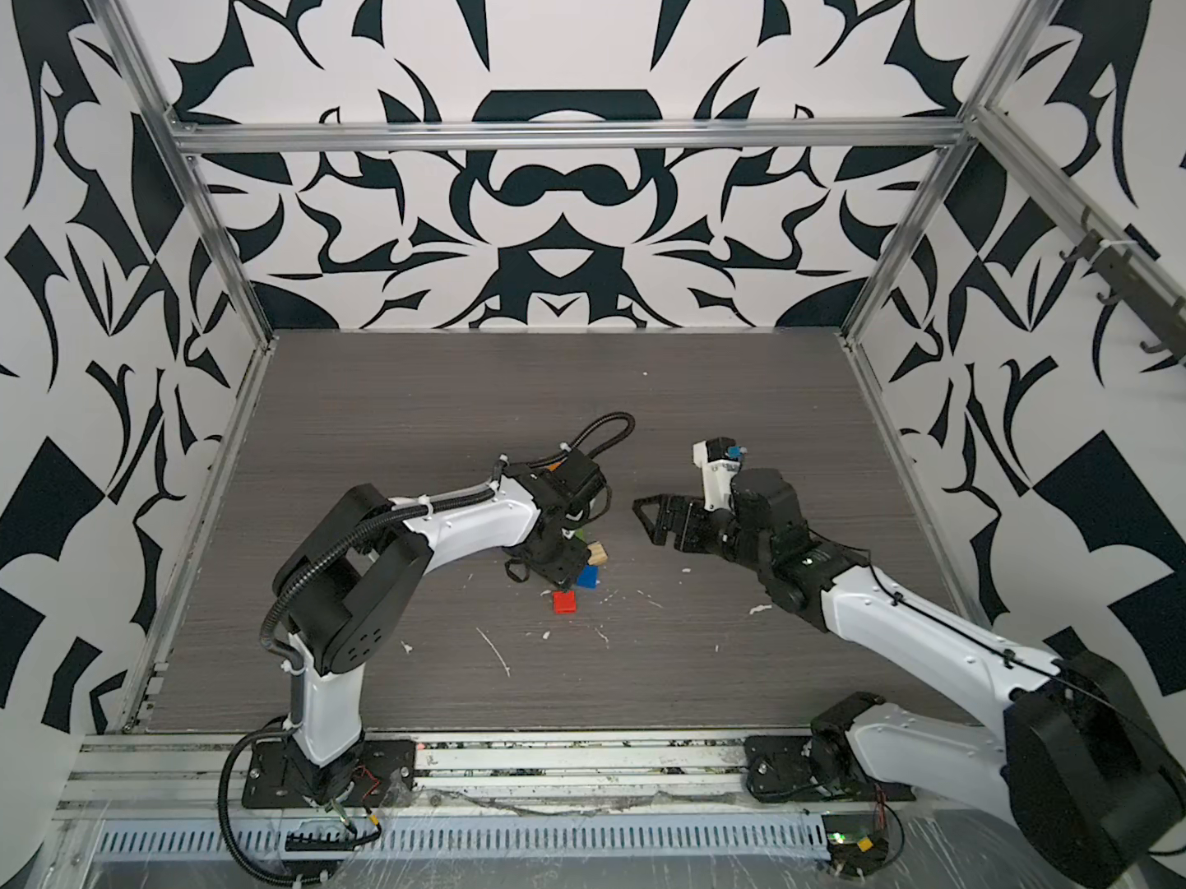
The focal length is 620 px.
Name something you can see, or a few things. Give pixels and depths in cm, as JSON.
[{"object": "white cable duct", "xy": [701, 836], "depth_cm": 71.5}, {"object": "small green circuit board", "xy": [858, 845], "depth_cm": 71.4}]
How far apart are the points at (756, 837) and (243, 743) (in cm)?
59.0
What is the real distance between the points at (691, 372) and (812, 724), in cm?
64.6
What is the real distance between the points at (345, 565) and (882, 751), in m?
0.56
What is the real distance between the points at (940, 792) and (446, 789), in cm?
51.7
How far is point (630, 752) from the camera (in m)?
0.78
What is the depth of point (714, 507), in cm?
77.6
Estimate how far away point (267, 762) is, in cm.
75.4
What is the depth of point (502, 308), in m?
1.24
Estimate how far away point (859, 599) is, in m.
0.57
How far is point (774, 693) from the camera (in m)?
0.82
